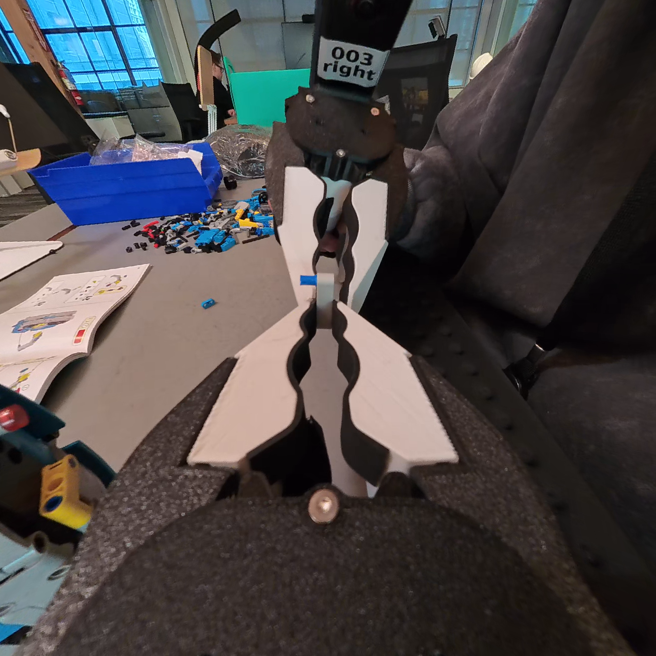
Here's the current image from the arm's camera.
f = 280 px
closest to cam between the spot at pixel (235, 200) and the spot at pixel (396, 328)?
the spot at pixel (396, 328)
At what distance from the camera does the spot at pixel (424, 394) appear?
around 80mm
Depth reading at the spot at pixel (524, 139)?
around 219mm
